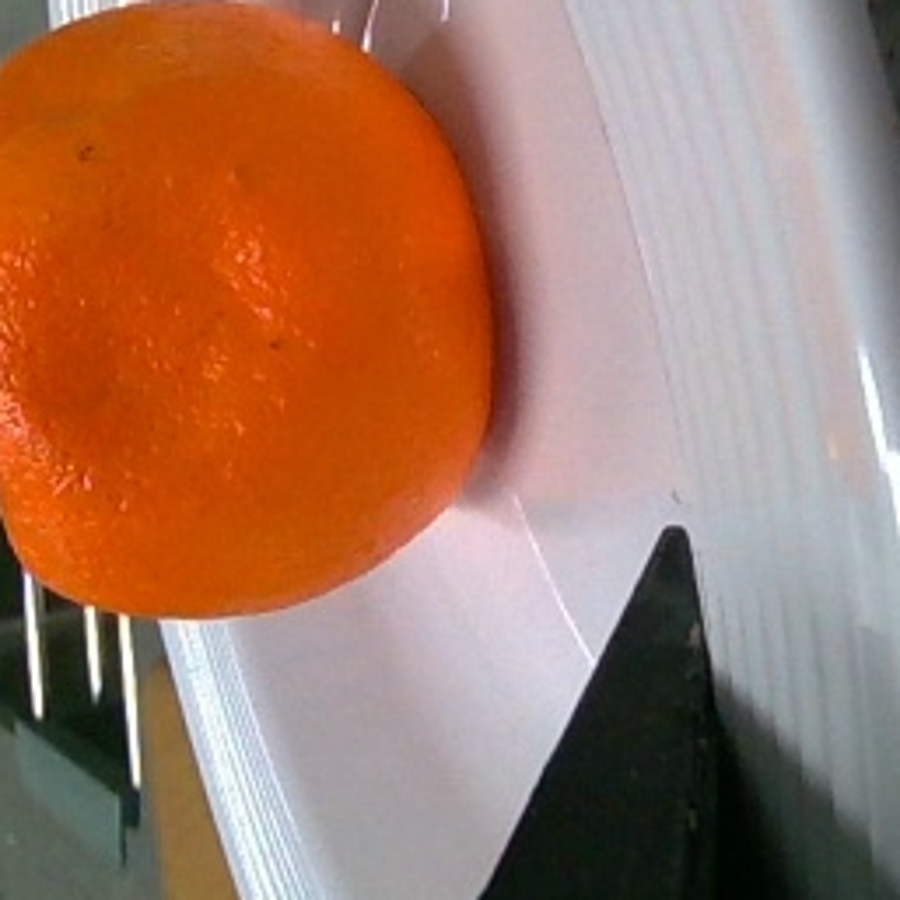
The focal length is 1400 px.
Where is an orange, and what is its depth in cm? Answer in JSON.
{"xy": [222, 278], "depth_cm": 14.2}
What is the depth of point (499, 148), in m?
0.162
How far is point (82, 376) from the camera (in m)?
0.140
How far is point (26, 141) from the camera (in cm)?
14.4
